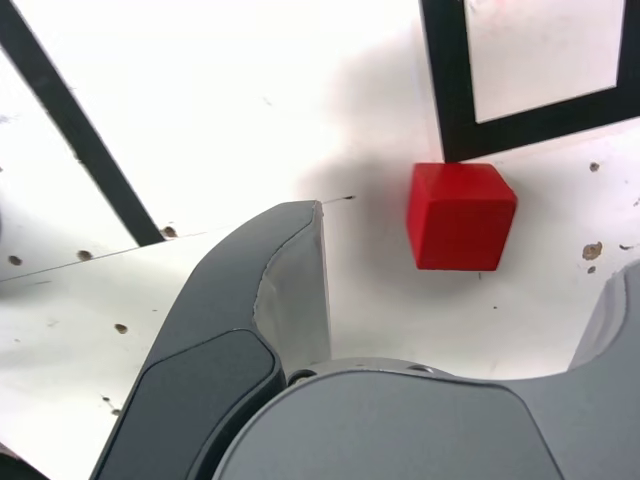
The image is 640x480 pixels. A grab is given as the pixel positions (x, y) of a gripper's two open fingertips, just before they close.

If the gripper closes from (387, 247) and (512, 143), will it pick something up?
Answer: Yes

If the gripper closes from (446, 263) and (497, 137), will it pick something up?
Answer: Yes

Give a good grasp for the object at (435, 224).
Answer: [[379, 205], [517, 215]]

